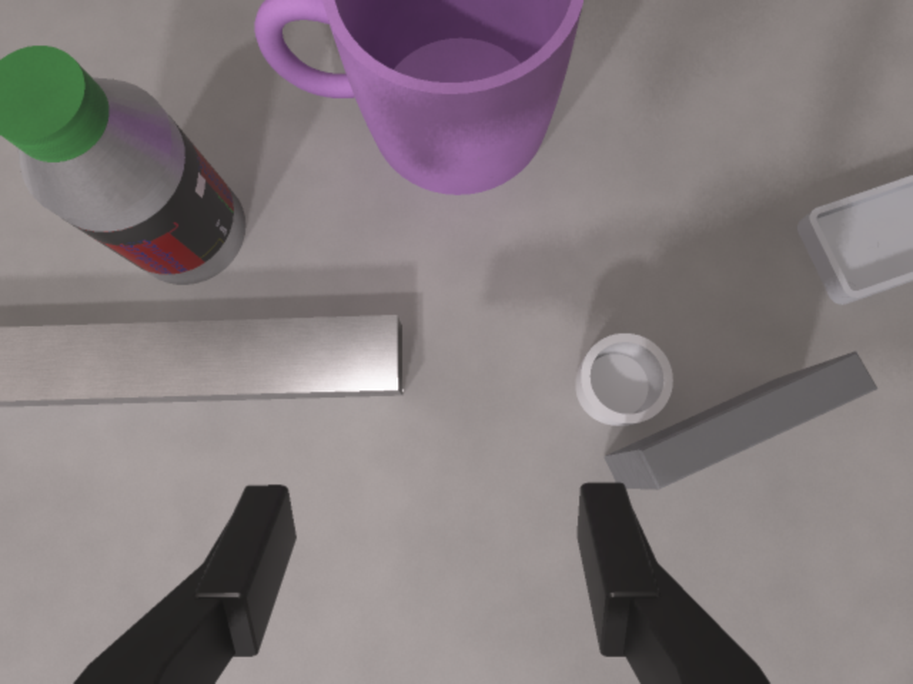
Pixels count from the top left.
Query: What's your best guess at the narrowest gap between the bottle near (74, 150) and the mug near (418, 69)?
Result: 4.3 centimetres
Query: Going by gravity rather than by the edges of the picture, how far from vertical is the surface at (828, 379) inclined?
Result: 90°
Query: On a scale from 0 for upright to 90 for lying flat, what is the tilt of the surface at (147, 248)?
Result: 0°
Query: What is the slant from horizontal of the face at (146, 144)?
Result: 59°
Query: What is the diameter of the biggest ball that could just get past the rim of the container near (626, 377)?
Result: 2.7 centimetres
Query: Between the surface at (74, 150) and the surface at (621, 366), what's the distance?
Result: 20.3 centimetres
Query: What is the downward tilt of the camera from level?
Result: 78°
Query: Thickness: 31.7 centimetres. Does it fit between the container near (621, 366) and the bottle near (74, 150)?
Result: no
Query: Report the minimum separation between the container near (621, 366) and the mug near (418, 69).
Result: 8.0 centimetres
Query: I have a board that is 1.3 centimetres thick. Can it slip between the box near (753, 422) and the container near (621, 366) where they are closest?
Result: no
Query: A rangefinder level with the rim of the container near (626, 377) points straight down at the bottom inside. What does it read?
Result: 1.9 centimetres
